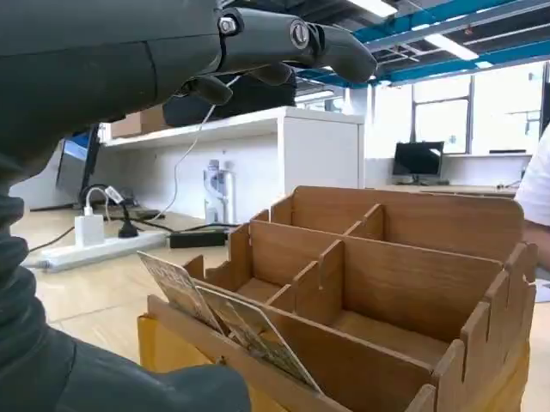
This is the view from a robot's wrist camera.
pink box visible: no
